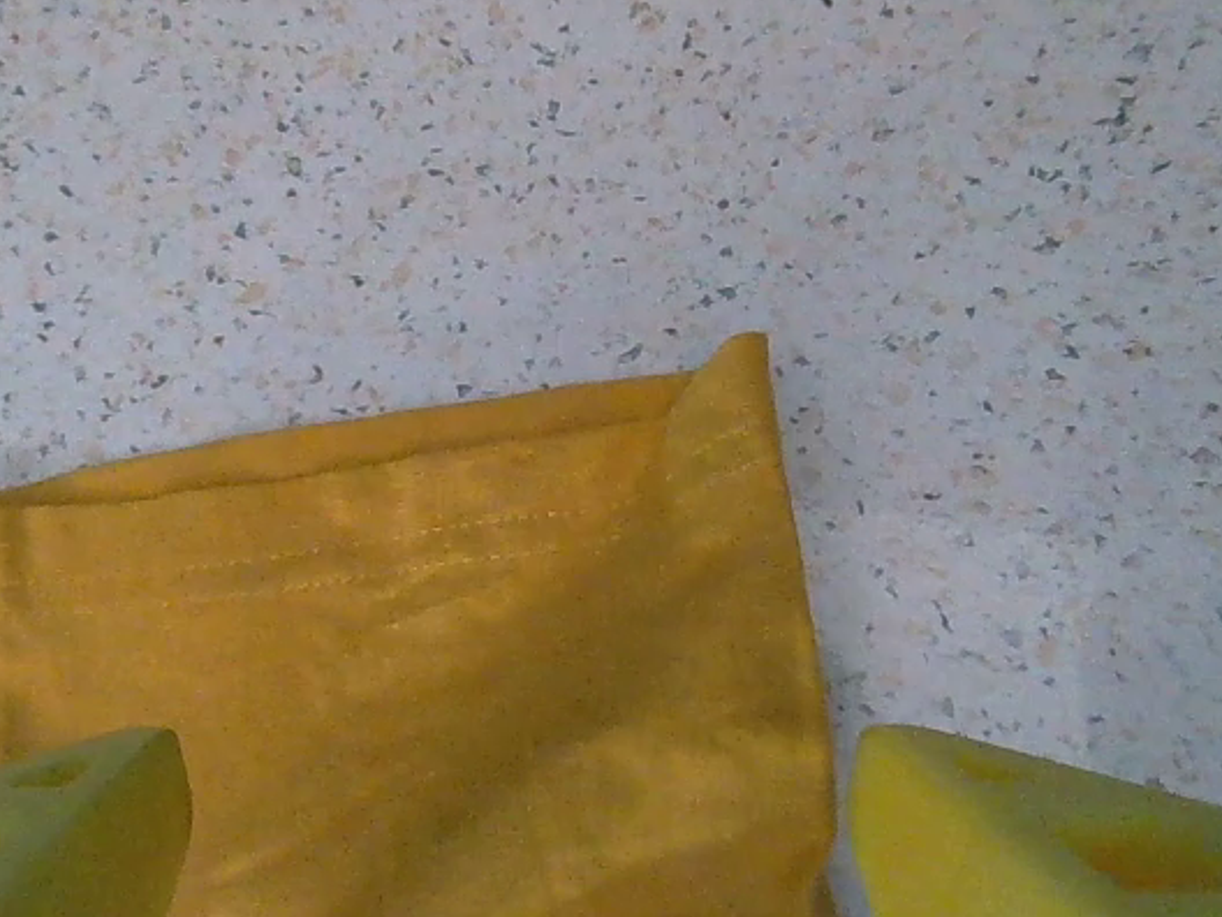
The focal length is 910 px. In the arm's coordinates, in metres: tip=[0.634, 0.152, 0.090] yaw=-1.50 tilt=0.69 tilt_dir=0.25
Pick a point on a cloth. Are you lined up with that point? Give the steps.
Cloth: at (477, 658)
Spot straight below the gripper: (565, 723)
Gap right in the image: about -0.017 m
Gap up in the image: about 0.010 m
Image right, in the arm's axes = (cos(yaw), sin(yaw)) = (cos(-1.50), sin(-1.50)) = (0.071, -0.997)
Image up, in the arm's axes = (-sin(yaw), cos(yaw)) = (0.997, 0.071)
Move = gap right * image right + gap up * image up = -0.017 * (0.071, -0.997) + 0.010 * (0.997, 0.071) = (0.009, 0.018) m
Goal = tip + move = (0.634, 0.152) + (0.009, 0.018) = (0.643, 0.170) m
Length of the move = sqrt(0.009^2 + 0.018^2) = 0.02012 m
Lined up (within 0.02 m)? 0.02012 >= 0.02, so no
